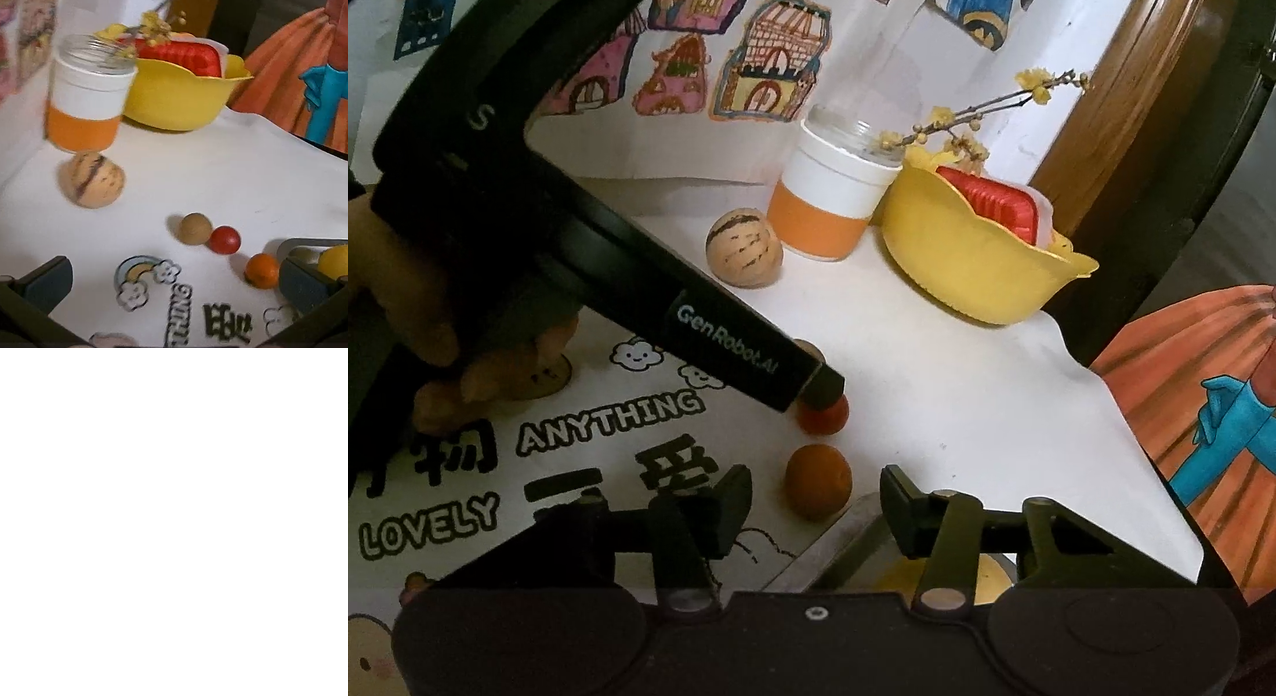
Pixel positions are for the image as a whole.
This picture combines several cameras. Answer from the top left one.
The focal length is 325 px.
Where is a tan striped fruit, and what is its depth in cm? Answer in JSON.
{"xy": [92, 179], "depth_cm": 24.1}
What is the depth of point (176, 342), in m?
0.19
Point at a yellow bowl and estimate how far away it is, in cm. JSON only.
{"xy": [176, 96], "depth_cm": 36.0}
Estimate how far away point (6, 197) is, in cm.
24.1
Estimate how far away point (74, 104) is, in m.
0.29
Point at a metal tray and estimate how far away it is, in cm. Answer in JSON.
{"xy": [304, 246], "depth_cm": 28.5}
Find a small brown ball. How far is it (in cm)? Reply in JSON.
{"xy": [195, 228], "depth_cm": 25.7}
